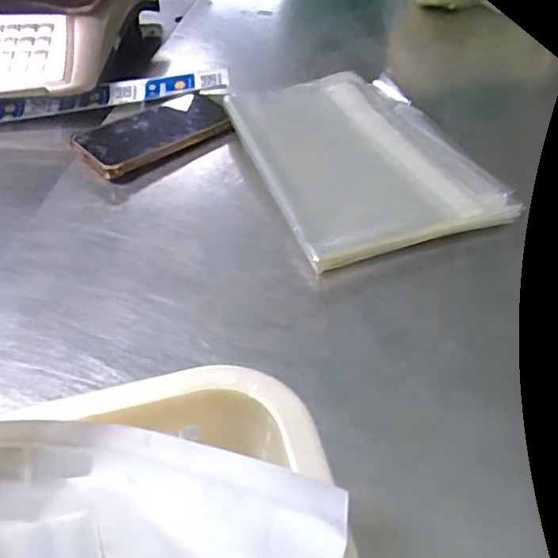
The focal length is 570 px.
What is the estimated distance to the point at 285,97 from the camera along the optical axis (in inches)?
24.36

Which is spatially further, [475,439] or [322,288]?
[322,288]

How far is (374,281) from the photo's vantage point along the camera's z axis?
1.414 feet

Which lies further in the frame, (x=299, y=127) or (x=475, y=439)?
(x=299, y=127)

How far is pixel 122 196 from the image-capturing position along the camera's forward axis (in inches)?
20.76

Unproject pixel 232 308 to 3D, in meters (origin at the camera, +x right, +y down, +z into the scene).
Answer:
(-0.033, 0.021, 0.414)

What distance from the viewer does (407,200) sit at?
479 millimetres

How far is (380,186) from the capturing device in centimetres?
49.6

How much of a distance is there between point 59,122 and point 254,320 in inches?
16.01

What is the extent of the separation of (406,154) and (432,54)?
380 millimetres

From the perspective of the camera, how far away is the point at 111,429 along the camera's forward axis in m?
0.24

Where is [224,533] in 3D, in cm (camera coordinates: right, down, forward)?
(-2.0, 9.2, 20.8)

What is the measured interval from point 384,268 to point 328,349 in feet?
0.30

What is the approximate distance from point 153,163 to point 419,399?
341mm

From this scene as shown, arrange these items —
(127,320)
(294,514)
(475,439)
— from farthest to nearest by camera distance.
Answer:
1. (127,320)
2. (475,439)
3. (294,514)

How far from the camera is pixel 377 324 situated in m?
0.40

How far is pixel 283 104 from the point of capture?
61.0cm

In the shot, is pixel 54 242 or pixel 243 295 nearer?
pixel 243 295

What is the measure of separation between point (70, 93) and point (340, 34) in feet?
1.22

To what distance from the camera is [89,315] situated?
0.41 m

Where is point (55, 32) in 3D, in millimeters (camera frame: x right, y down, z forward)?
(-259, -285, 663)

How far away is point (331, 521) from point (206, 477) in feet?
0.17

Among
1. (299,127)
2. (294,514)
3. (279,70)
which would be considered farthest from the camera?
(279,70)
